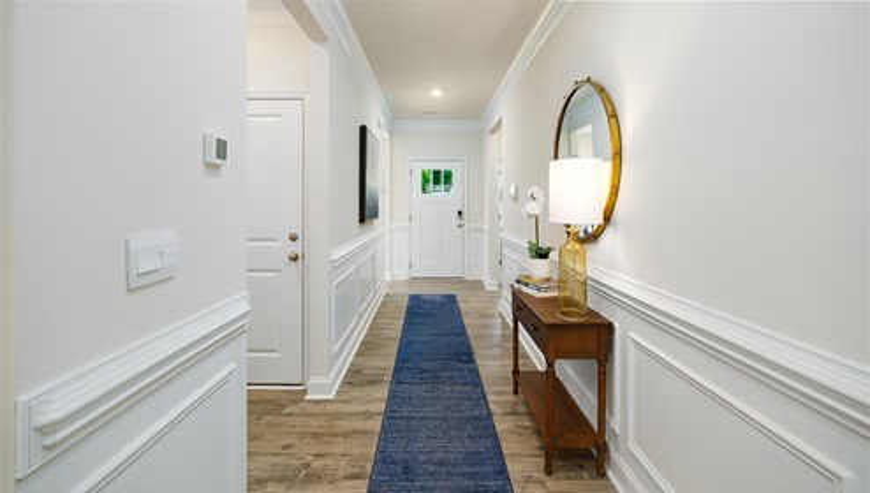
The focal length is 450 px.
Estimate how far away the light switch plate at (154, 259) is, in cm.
96.0
